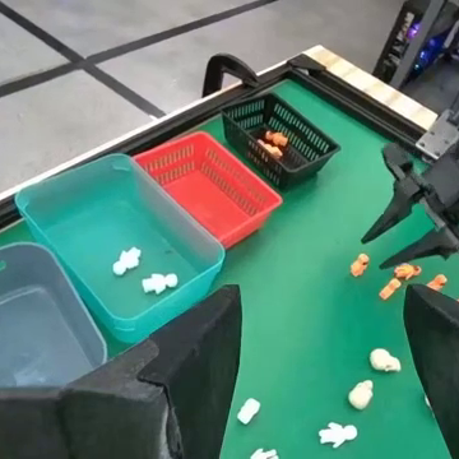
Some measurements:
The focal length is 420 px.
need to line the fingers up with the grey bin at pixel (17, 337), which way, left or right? left
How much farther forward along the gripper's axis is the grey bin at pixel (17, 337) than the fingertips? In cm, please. around 22.2 cm
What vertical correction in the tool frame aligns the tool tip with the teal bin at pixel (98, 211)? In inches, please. down by 3.3 in
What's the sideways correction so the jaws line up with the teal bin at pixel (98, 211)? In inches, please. left by 9.1 in
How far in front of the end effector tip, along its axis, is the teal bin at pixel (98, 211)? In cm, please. around 36.5 cm
